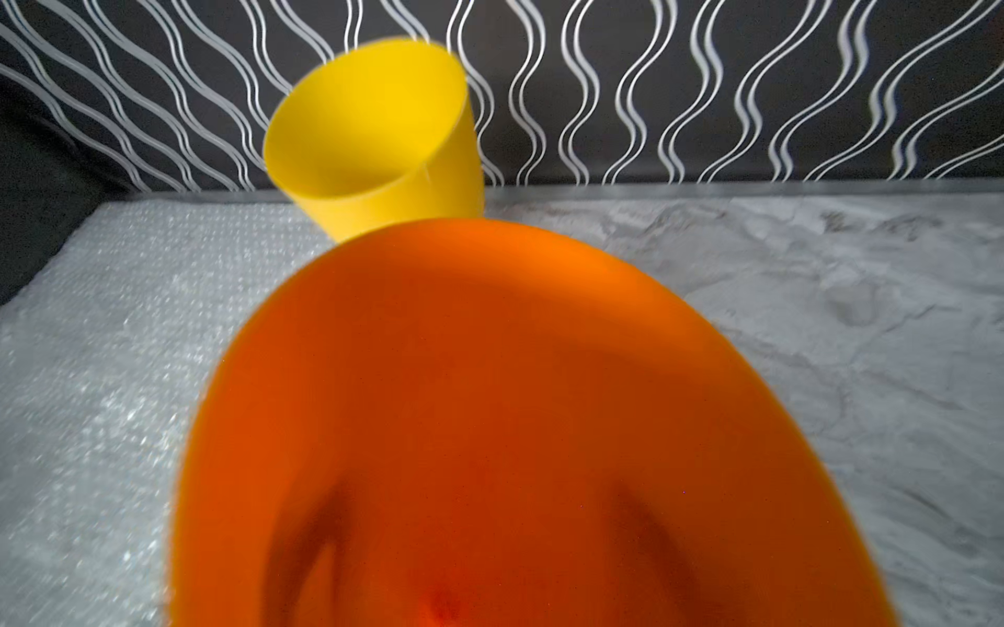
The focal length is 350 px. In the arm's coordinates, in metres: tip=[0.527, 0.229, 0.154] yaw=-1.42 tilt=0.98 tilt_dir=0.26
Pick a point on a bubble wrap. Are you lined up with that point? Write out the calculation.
Bubble wrap: at (116, 332)
Spot straight below the gripper: (528, 517)
Error right in the image ≈ -0.373 m
Error up in the image ≈ 0.137 m
Image right, in the arm's axes = (cos(yaw), sin(yaw)) = (cos(-1.42), sin(-1.42)) = (0.150, -0.989)
Image up, in the arm's axes = (-sin(yaw), cos(yaw)) = (0.989, 0.150)
Move = error right × image right + error up × image up = -0.373 × (0.150, -0.989) + 0.137 × (0.989, 0.150) = (0.080, 0.389) m
Goal = tip + move = (0.527, 0.229) + (0.080, 0.389) = (0.607, 0.618) m
Distance to move = √(0.080² + 0.389²) = 0.397 m
Lined up (within 0.02 m)? 0.397 ≥ 0.02, so no
